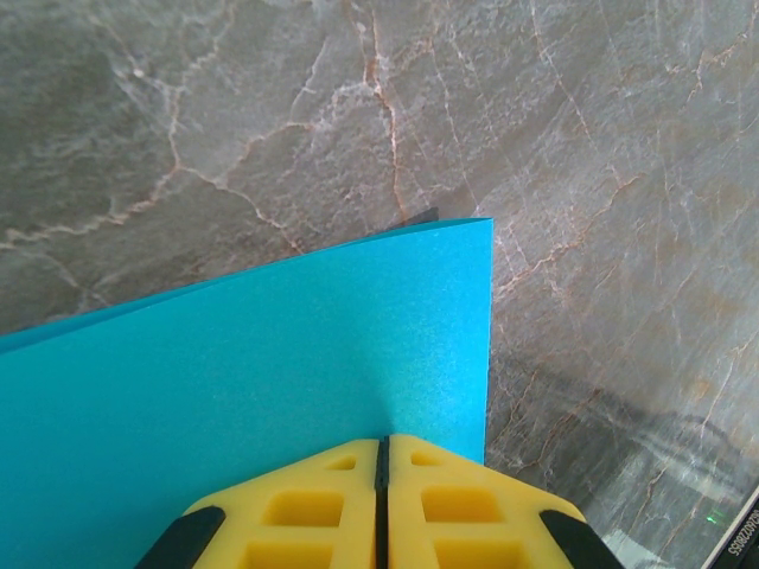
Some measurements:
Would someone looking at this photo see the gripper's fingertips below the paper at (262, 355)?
Yes.

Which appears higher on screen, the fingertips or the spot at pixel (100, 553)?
The fingertips.

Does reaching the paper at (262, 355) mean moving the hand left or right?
Left.

